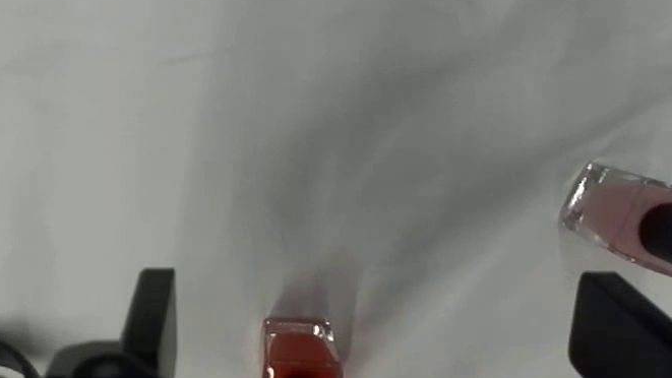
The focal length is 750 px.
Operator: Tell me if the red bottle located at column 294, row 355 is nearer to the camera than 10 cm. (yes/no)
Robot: no
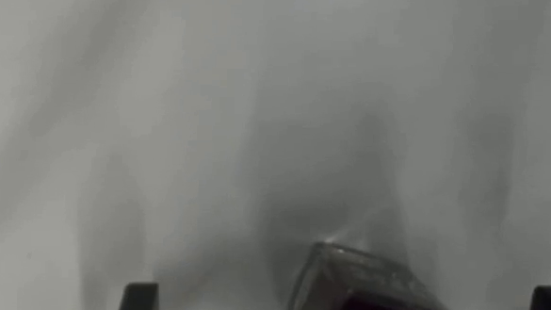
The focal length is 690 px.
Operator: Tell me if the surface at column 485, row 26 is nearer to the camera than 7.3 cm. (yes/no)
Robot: no
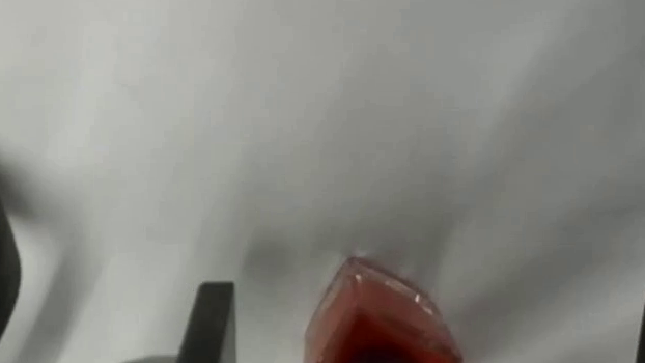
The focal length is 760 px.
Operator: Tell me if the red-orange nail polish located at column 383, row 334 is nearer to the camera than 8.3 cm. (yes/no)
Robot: no
